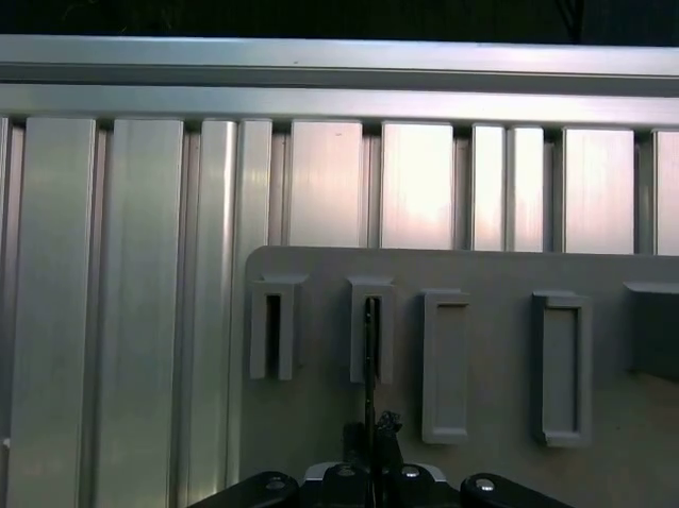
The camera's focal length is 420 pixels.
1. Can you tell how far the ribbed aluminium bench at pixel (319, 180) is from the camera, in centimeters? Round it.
18
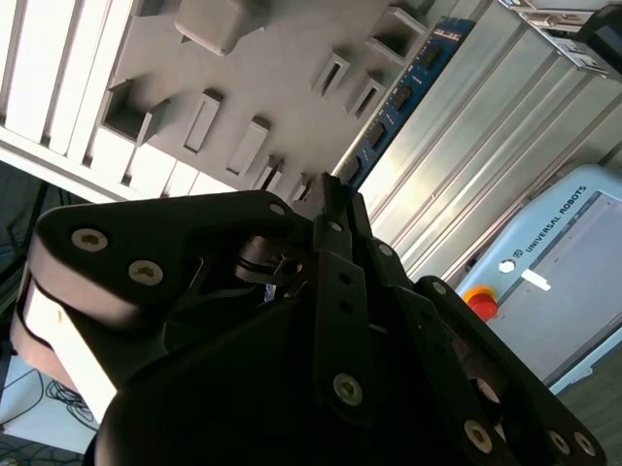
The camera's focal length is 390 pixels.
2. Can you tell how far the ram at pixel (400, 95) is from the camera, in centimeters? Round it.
16
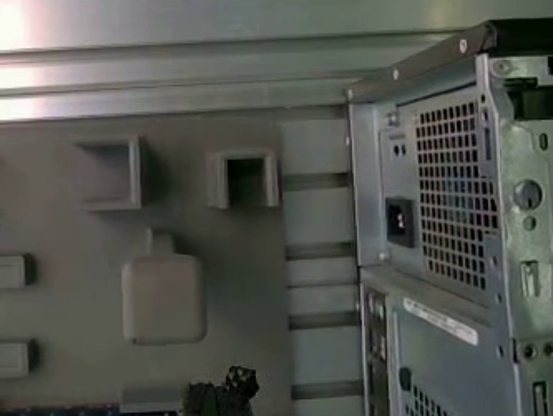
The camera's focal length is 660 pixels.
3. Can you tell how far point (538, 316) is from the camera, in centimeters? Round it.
23
